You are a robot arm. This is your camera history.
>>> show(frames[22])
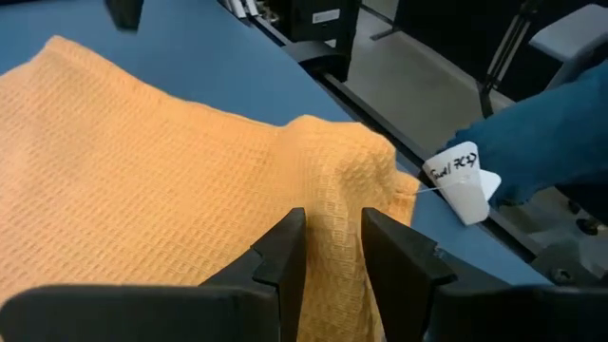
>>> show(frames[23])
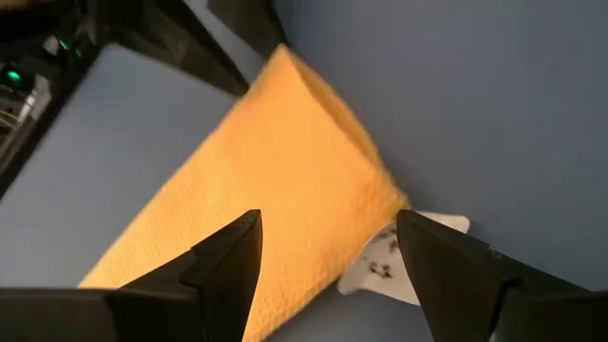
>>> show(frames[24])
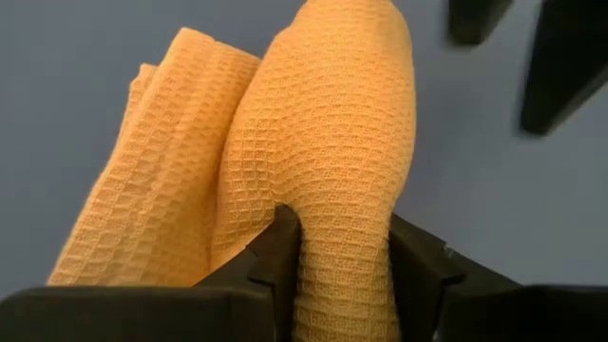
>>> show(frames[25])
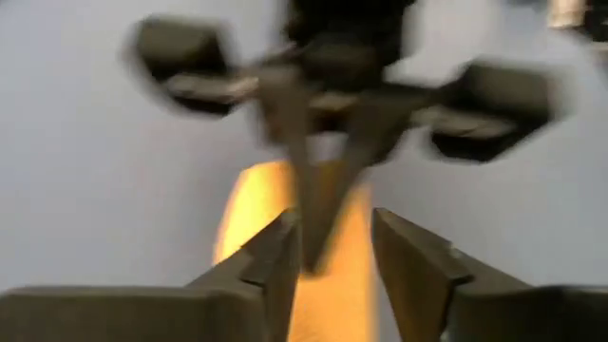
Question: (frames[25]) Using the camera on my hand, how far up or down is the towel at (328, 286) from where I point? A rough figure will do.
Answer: 3 cm down

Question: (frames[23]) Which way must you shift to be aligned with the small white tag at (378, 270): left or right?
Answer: Right

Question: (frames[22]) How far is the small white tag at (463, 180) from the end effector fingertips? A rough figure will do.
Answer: 6 cm

